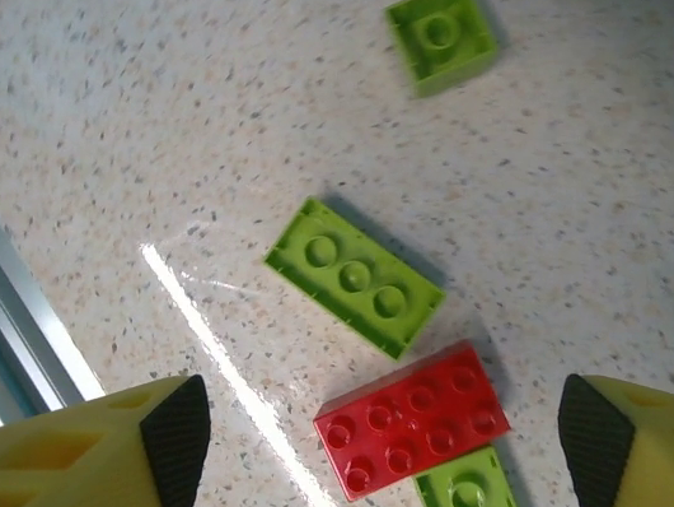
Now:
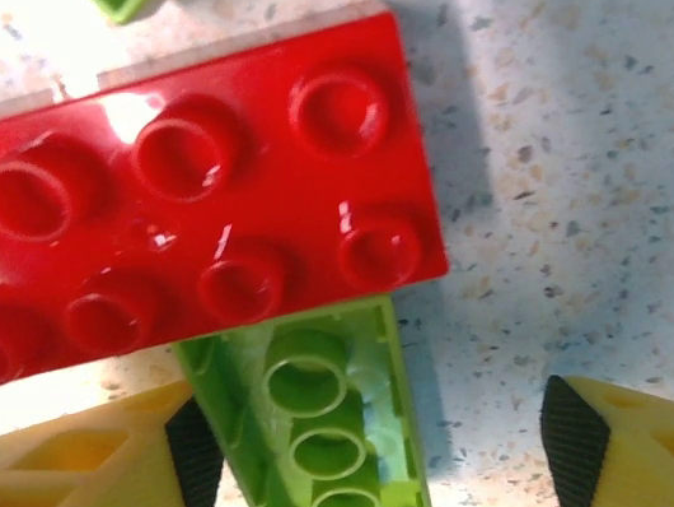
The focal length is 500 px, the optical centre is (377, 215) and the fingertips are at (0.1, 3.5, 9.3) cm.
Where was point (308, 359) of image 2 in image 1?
[467, 484]
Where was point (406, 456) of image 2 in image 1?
out of view
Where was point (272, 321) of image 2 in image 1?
[453, 459]
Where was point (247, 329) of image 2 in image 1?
[445, 464]
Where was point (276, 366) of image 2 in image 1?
[454, 489]
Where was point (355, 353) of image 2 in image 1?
[485, 480]
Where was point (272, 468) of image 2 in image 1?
out of view
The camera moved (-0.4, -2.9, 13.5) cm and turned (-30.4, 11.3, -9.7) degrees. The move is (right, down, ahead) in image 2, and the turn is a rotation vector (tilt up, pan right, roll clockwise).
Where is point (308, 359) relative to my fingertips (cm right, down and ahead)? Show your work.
Same point in image 1: (467, 484)
Lens distortion: small
Without the rotation = (467, 484) rotated by (30.4, -11.3, 9.7) degrees = (341, 198)
Shift in y = 198 − 359 = -161 px
Pixels from centre = 198 − 215 = -17 px
Depth = (focal length × move down − pixels from centre × move ahead) ÷ shift = (500 × (-2.9) − (-17) × 13.5) ÷ (-161) = (-1450 − (-229.5)) ÷ (-161) = -1220.5 ÷ (-161) = 7.6 cm
Right of the camera = (x − centre x) × depth ÷ focal length = (308 − 377) × 7.6 ÷ 500 = -1.0 cm
Down from the camera = (y − centre y) × depth ÷ focal length = (359 − 215) × 7.6 ÷ 500 = 2.2 cm
From the fingertips = (right, down, depth) − fingertips = (-1.0, 2.2, 7.6) − (0.1, 3.5, 9.3) = (-1.1, -1.3, -1.7) cm
Between the fingers? no
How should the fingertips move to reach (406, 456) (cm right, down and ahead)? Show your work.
Same point in image 1: out of view, so can't triangulate
Depth ≈ 9.4 cm
Right of the camera = (x − centre x) × depth ÷ focal length = (406 − 377) × 9.4 ÷ 500 = 0.5 cm
Down from the camera = (y − centre y) × depth ÷ focal length = (456 − 215) × 9.4 ÷ 500 = 4.5 cm
From the fingertips = (right, down, depth) − fingertips = (0.5, 4.5, 9.4) − (0.1, 3.5, 9.3) = (0.4, 1.0, 0.1) cm
Between the fingers? maybe
